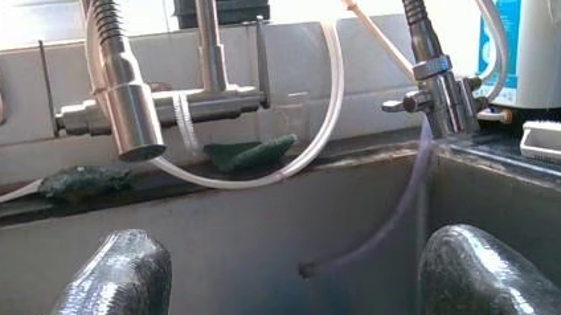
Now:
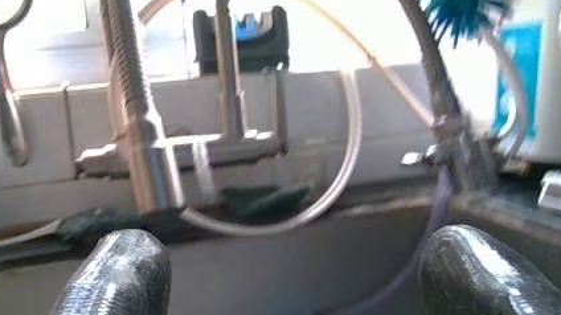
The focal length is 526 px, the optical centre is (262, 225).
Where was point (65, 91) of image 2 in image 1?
[41, 47]
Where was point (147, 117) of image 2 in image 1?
[123, 56]
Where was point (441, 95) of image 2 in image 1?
[421, 36]
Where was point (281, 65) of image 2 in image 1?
[261, 17]
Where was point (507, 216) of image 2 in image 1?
[489, 161]
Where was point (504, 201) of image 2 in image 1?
[486, 148]
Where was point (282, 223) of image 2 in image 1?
[266, 176]
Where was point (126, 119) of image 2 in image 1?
[103, 65]
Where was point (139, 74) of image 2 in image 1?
[114, 18]
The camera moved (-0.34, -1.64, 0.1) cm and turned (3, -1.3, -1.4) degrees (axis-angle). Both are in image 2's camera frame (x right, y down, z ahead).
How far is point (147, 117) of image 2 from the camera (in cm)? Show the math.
Same point in image 1: (123, 56)
Lens distortion: small
Without the rotation = (123, 56) rotated by (-3, 1.3, 1.4) degrees = (141, 84)
Disparity in y = 84 − 117 = -33 px
Pixels from centre = 84 − 225 = -141 px
Depth = (focal length × move down − pixels from centre × move ahead) ÷ disparity = (526 × (-1.64) − (-141) × 0.1) ÷ (-33) = (-862.64 − (-14.1)) ÷ (-33) = -848.54 ÷ (-33) = 25.7 cm
